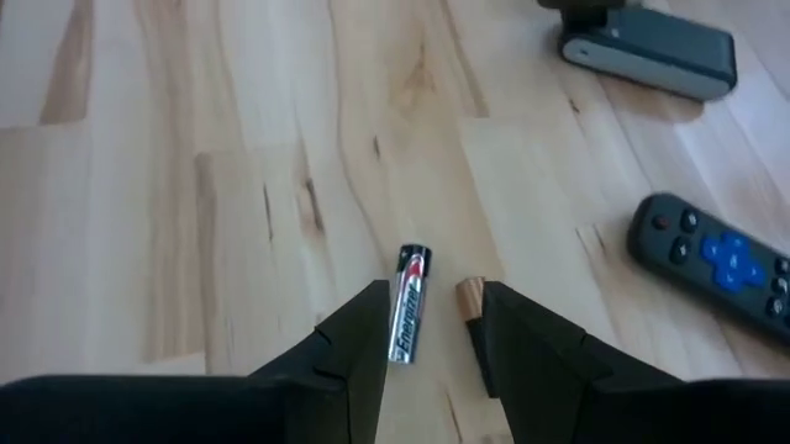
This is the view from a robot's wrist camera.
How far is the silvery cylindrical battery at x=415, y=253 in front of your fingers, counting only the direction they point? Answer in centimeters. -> 6.0 cm
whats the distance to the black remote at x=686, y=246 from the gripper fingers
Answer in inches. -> 5.5 in
